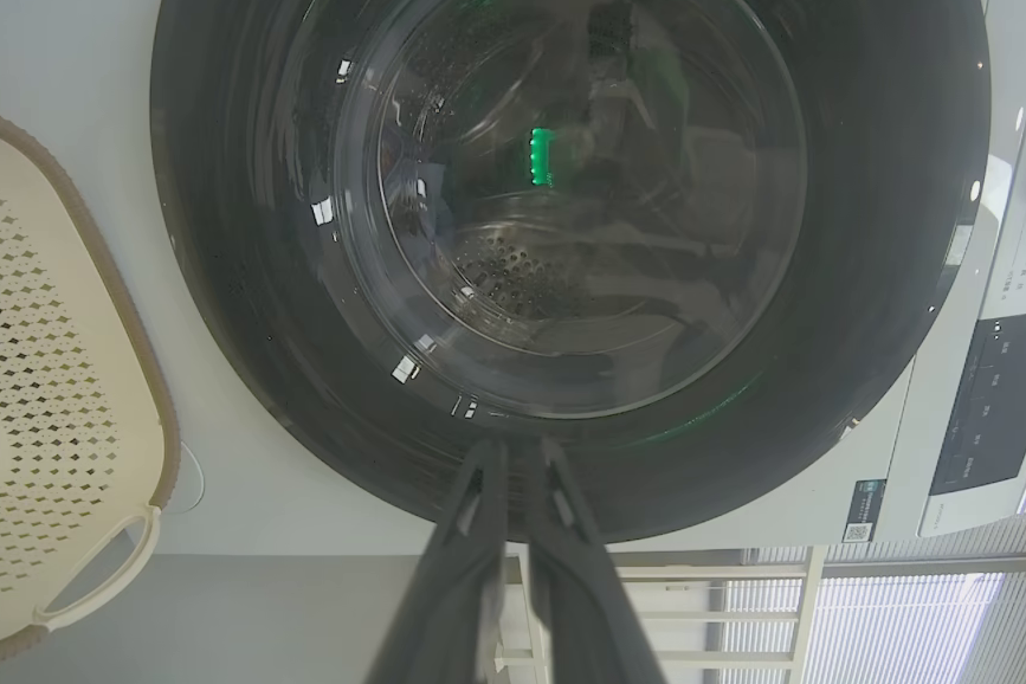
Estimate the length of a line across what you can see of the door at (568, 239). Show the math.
Real size ≈ 51.2 cm
Endpoints: (171, 239), (954, 239)
Size in pixels = 954 - 171 = 783 px
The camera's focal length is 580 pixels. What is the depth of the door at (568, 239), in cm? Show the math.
Depth = focal length · real size / size in pixels = 580 · 51.2 / 783 = 37.9 cm
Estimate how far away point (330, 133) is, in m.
0.388
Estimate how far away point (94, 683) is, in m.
0.563
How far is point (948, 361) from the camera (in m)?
0.441
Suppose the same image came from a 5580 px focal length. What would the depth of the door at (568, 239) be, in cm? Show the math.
Depth = focal length · real size / size in pixels = 5580 · 51.2 / 783 = 364.9 cm
